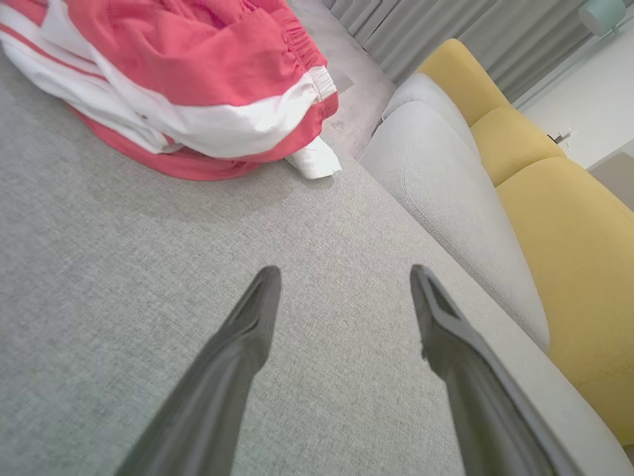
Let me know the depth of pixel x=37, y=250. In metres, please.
0.139 m

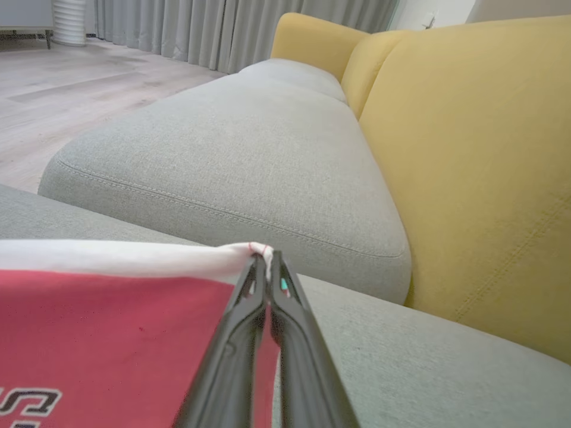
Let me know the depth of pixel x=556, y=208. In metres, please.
0.302 m

